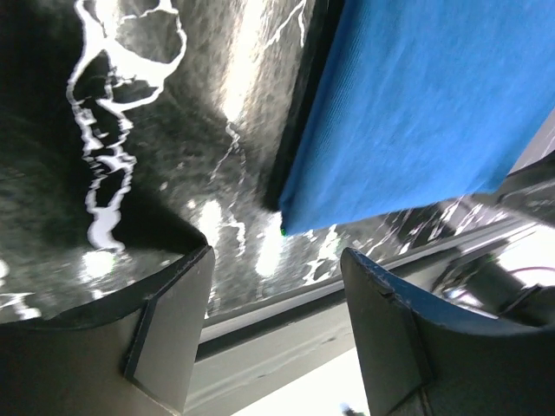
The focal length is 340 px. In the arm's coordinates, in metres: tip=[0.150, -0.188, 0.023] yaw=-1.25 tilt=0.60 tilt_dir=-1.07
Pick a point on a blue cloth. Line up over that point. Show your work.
Blue cloth: pixel (436, 93)
Where the gripper would land: (253, 229)
Error right in the picture ~ 0.092 m
Error up in the picture ~ 0.051 m
Picture right, in the arm's axes = (cos(yaw), sin(yaw)) = (cos(-1.25), sin(-1.25)) = (0.315, -0.949)
Picture up, in the arm's axes = (-sin(yaw), cos(yaw)) = (0.949, 0.315)
Move = error right * picture right + error up * picture up = 0.092 * (0.315, -0.949) + 0.051 * (0.949, 0.315) = (0.077, -0.071) m
Goal = tip + move = (0.150, -0.188) + (0.077, -0.071) = (0.227, -0.259) m
Distance to move = sqrt(0.077**2 + (-0.071)**2) = 0.105 m
Lined up before the move (within 0.02 m)? 0.105 >= 0.02, so no
